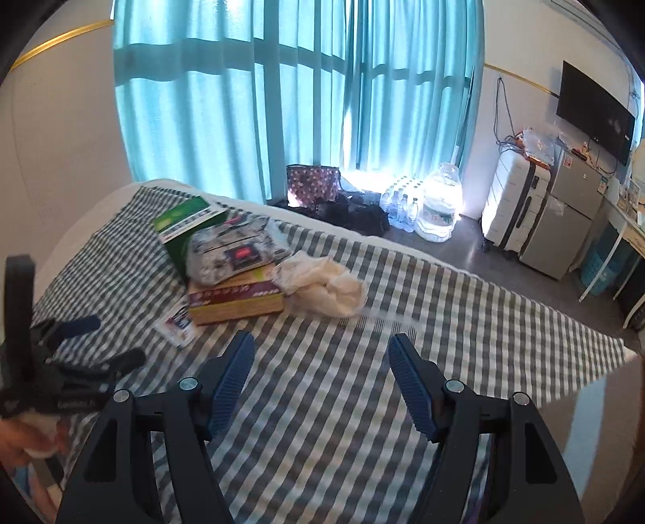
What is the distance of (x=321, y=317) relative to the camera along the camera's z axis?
0.250 meters

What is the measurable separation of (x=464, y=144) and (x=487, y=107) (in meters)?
0.339

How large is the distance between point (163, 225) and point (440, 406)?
321mm

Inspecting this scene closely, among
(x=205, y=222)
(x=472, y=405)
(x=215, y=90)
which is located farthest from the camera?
(x=215, y=90)

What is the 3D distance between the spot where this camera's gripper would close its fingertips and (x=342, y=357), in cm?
10.2

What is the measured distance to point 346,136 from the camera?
1.702m

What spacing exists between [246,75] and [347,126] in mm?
1061

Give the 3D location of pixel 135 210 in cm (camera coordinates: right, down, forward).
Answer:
(-40.1, -12.8, 41.3)

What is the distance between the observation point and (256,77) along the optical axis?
82.8cm

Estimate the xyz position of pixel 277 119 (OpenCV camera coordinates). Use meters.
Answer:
(-0.225, -0.757, 1.074)

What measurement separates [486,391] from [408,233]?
1305 mm

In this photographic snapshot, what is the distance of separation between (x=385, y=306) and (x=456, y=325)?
8.1 cm

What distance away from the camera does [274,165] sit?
124.4 centimetres

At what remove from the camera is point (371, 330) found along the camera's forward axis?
23.5 cm

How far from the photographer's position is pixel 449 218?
124.5 cm

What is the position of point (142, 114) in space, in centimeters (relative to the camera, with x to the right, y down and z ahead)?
(-59.3, -51.2, 53.7)

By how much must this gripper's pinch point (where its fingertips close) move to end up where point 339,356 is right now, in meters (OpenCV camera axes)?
(0.015, 0.044, 0.091)

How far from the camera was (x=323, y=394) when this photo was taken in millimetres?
194

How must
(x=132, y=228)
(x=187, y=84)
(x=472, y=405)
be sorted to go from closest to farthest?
(x=472, y=405)
(x=132, y=228)
(x=187, y=84)

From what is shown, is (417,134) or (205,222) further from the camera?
(417,134)

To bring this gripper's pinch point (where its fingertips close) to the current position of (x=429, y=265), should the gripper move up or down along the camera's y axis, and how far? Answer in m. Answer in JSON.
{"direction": "up", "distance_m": 0.041}

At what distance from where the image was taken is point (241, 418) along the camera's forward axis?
176 mm

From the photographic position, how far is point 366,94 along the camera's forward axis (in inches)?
58.20

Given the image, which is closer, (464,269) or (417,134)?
(464,269)

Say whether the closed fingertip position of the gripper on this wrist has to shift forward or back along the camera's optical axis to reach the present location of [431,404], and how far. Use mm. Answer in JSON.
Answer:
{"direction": "back", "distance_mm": 62}

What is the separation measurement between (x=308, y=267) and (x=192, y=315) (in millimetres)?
131

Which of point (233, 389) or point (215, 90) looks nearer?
point (233, 389)
